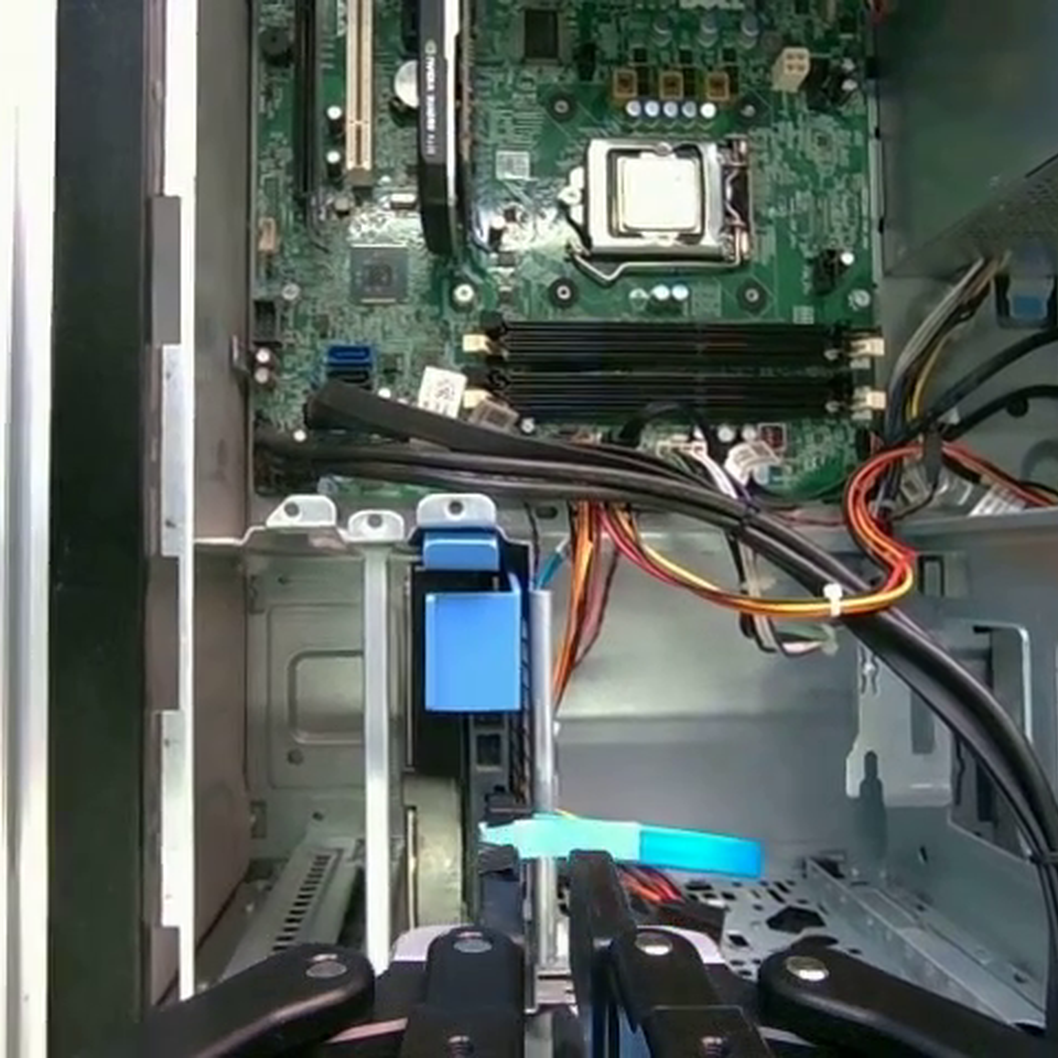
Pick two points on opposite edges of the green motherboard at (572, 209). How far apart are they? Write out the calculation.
Actual size ≈ 24.5 cm
Edge pixels: (254, 214), (869, 206)
Apparent size = √((869 − 254)² + (214 − 206)²) = 615 px
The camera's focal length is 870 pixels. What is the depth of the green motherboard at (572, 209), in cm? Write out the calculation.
Distance = focal length × actual size / apparent size = 870 × 24.5 / 615 = 34.7 cm
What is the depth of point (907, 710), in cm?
29.7
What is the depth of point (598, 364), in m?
0.336
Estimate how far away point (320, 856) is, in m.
0.319
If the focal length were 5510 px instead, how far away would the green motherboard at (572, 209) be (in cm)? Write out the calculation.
Distance = focal length × actual size / apparent size = 5510 × 24.5 / 615 = 219.5 cm
